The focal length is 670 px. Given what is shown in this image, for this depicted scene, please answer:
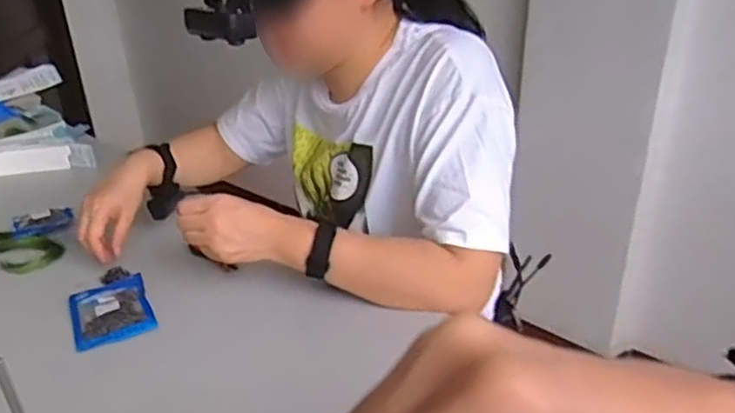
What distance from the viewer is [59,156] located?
1.29 meters

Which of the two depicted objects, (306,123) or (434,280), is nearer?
(434,280)

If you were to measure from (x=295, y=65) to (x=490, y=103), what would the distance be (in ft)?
0.78

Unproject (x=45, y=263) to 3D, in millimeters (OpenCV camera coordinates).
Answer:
(-473, 82, 927)

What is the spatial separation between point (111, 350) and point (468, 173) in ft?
1.48

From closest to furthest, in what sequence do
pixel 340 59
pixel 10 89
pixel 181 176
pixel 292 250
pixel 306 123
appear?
1. pixel 292 250
2. pixel 340 59
3. pixel 306 123
4. pixel 181 176
5. pixel 10 89

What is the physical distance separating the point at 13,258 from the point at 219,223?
407 mm

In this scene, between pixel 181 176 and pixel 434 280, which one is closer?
pixel 434 280

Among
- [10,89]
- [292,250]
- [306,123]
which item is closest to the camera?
[292,250]

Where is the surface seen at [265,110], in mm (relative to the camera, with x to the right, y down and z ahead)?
(-164, -147, 1059)

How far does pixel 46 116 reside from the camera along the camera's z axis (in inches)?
63.30

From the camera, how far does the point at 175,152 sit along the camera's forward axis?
3.613 feet

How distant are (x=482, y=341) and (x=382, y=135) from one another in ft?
2.33

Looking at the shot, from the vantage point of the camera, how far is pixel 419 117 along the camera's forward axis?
32.07 inches

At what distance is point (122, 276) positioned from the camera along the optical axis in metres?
0.86

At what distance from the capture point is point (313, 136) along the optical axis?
0.99m

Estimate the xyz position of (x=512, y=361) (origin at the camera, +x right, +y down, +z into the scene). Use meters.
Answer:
(0.032, 0.035, 0.155)

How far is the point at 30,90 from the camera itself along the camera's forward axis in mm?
1556

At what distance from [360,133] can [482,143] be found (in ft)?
0.55

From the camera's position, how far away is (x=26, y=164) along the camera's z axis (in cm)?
126.4

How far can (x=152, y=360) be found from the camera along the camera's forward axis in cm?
73.5

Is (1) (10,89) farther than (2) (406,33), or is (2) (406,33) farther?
(1) (10,89)

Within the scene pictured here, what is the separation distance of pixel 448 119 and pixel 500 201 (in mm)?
109
